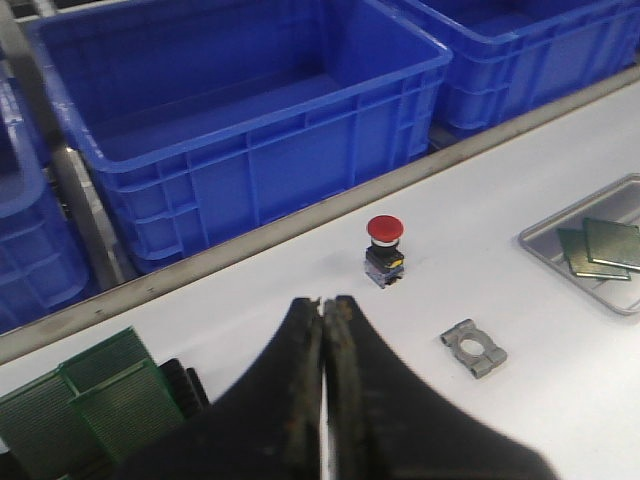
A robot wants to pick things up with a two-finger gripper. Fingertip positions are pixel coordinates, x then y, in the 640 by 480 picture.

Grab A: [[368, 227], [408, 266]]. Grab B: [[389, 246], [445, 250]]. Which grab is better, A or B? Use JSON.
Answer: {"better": "A", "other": "finger_hits_object"}

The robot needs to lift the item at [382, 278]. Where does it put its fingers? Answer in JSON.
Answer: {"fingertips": [[357, 246], [411, 249]]}

